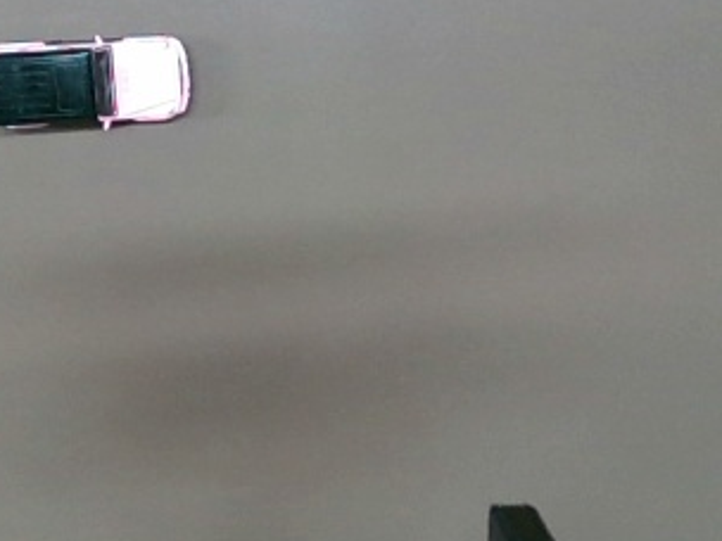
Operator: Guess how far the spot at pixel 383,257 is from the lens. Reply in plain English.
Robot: From the viewpoint of this photo, the spot at pixel 383,257 is 60.6 centimetres away.
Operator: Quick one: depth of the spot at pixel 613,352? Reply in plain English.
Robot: The distance from the camera to the spot at pixel 613,352 comes out to 63.7 centimetres.
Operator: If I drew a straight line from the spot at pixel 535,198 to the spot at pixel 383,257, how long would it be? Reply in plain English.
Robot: distance from the spot at pixel 535,198 to the spot at pixel 383,257 is roughly 10.5 centimetres
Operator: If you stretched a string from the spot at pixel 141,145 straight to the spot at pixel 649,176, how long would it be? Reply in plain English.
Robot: The spot at pixel 141,145 and the spot at pixel 649,176 are 32.7 centimetres apart.
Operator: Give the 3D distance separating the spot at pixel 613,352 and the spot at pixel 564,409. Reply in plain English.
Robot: Measured in 3D, the distance from the spot at pixel 613,352 to the spot at pixel 564,409 is 5.1 centimetres.
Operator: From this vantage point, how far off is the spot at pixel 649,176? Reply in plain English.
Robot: The distance between the lens and the spot at pixel 649,176 is 60.7 centimetres.
